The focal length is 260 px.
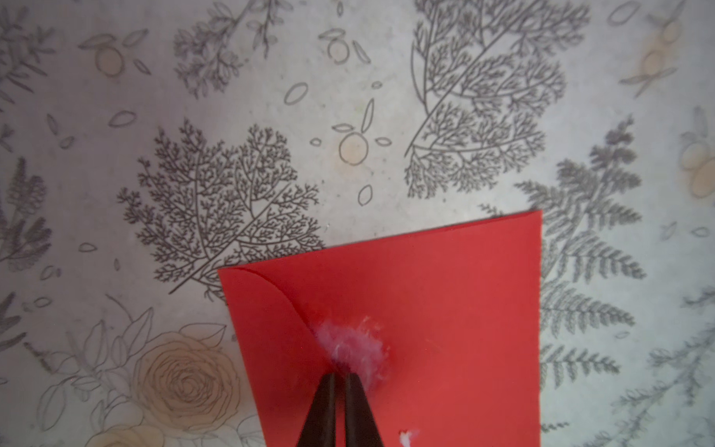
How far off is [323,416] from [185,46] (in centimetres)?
10.1

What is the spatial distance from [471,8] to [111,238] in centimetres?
12.1

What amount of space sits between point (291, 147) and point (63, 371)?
0.105m

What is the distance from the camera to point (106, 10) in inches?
2.60

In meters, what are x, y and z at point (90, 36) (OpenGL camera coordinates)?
(-0.070, 0.045, -0.067)

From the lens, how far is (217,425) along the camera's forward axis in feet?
0.297

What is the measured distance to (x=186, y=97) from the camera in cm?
7.1

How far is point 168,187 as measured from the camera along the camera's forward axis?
0.246 ft

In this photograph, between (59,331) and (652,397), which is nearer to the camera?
(59,331)

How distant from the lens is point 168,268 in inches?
3.12

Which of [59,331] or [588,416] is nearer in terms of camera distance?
[59,331]

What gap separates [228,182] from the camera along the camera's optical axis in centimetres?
7.7

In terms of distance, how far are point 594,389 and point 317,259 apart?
0.119 m

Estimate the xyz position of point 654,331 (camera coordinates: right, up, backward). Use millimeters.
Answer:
(111, -38, -101)

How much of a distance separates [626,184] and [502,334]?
0.061 metres

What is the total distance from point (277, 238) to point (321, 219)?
15 mm

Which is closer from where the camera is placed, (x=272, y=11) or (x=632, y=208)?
(x=272, y=11)

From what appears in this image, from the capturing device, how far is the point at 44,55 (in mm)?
66

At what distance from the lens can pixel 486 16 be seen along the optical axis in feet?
0.250

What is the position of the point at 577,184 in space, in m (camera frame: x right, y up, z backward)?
(0.071, 0.011, -0.088)

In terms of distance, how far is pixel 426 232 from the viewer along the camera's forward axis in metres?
0.086
